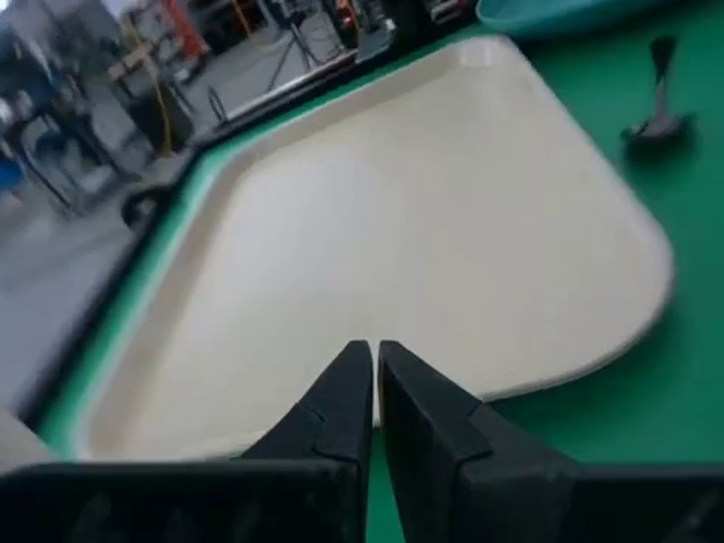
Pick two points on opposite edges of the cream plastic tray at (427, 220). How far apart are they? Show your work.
Physical size ≈ 36.4 cm
Opposite edges: (84, 416), (609, 165)
Apparent size = √((609 − 84)² + (416 − 165)²) = 582 px
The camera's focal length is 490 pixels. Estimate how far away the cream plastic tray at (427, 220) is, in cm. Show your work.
Distance = focal length × physical size / apparent size = 490 × 36.4 / 582 = 30.6 cm
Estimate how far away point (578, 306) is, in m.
0.220
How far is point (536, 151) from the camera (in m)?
0.314
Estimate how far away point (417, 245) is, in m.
0.310
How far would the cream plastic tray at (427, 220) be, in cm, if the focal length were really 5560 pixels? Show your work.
Distance = focal length × physical size / apparent size = 5560 × 36.4 / 582 = 347.7 cm
